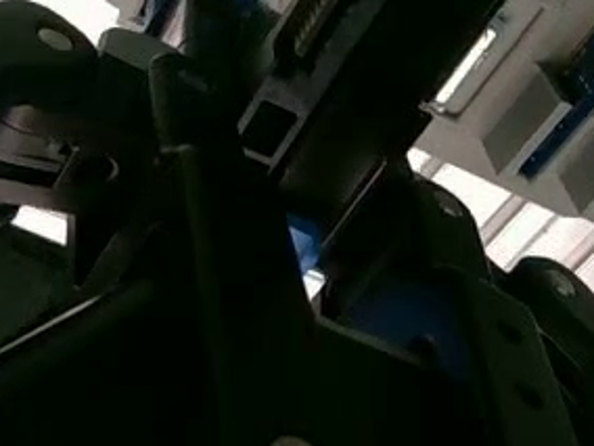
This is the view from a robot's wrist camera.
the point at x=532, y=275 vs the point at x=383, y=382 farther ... the point at x=532, y=275
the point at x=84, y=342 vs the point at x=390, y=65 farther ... the point at x=390, y=65
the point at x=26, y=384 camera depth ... 7.0cm
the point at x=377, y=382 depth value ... 9.0cm
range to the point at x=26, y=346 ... 7.3cm
